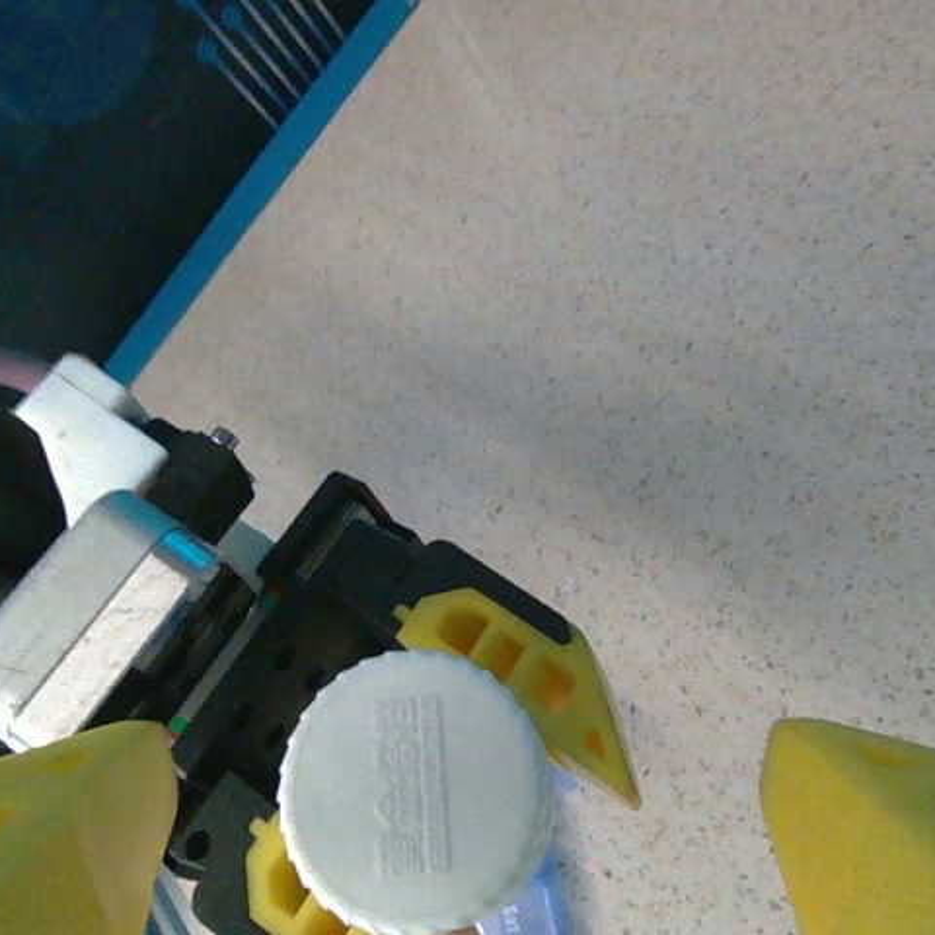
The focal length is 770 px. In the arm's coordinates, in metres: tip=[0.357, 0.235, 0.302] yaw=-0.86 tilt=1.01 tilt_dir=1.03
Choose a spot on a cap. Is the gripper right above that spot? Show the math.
Cap: pixel (411, 789)
Where the gripper would land: (544, 777)
Error right in the picture ~ -0.018 m
Error up in the picture ~ -0.001 m
Picture right, in the arm's axes = (cos(yaw), sin(yaw)) = (cos(-0.86), sin(-0.86)) = (0.652, -0.758)
Picture up, in the arm's axes = (-sin(yaw), cos(yaw)) = (0.758, 0.652)
Move = error right * picture right + error up * picture up = -0.018 * (0.652, -0.758) + (-0.001) * (0.758, 0.652) = (-0.012, 0.013) m
Goal = tip + move = (0.357, 0.235) + (-0.012, 0.013) = (0.345, 0.248) m
Length of the move = sqrt((-0.012)**2 + 0.013**2) = 0.018 m
Lined up (within 0.02 m)? 0.018 < 0.02, so yes
